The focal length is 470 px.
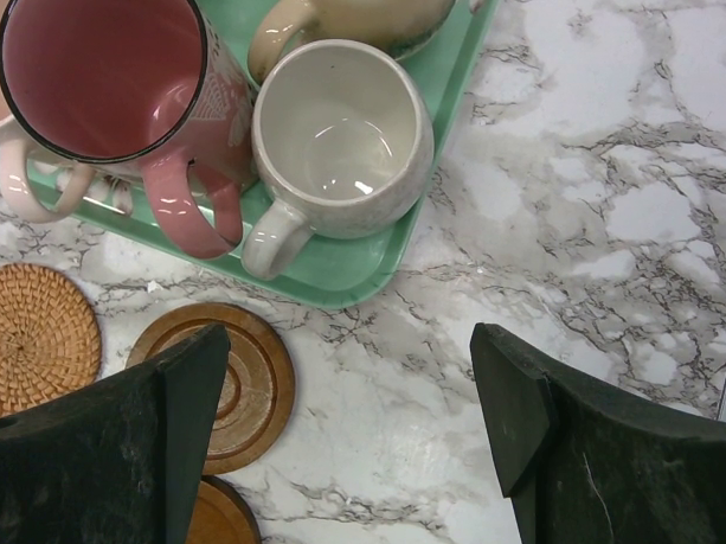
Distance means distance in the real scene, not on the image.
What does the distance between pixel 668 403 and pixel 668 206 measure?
12.6cm

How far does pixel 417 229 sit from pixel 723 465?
0.259 metres

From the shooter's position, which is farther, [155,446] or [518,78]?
[518,78]

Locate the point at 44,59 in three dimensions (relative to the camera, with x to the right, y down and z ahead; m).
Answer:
(-0.137, -0.091, 0.201)

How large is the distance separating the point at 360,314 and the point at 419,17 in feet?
0.567

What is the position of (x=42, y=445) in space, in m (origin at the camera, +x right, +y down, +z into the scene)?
(-0.044, 0.024, 0.064)

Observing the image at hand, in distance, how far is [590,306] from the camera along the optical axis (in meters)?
0.295

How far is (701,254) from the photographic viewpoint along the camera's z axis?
0.957 feet

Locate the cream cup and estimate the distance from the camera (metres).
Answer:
(339,148), 0.294 metres

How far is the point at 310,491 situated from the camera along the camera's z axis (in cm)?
30.2

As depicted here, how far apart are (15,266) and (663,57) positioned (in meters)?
0.447

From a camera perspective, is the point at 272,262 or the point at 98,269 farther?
the point at 98,269

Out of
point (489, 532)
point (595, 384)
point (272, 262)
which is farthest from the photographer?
point (489, 532)

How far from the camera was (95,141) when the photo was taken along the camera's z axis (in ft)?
0.740

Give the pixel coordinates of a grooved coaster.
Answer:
(232, 385)

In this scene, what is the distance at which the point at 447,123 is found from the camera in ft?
0.933

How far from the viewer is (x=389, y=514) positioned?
299 mm

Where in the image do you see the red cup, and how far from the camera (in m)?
[102, 71], 0.232 m

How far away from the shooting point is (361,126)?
0.288 m

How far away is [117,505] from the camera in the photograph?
0.271 feet
